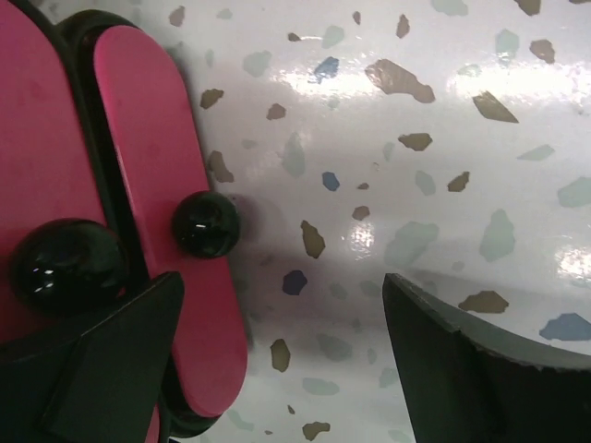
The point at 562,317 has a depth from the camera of fourteen centimetres.
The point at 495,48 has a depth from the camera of fourteen centimetres.
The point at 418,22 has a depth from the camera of fourteen centimetres.
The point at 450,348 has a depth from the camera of eight centimetres.
